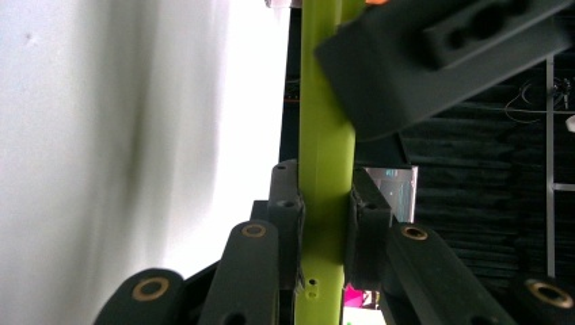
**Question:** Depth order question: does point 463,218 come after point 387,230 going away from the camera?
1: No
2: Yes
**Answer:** 2

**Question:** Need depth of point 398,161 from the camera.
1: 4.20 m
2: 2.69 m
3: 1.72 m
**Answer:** 3

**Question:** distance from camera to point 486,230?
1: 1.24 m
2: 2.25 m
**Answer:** 2

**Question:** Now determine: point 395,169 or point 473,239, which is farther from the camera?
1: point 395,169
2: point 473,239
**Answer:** 2

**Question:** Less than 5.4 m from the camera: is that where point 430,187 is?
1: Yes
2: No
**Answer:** 1

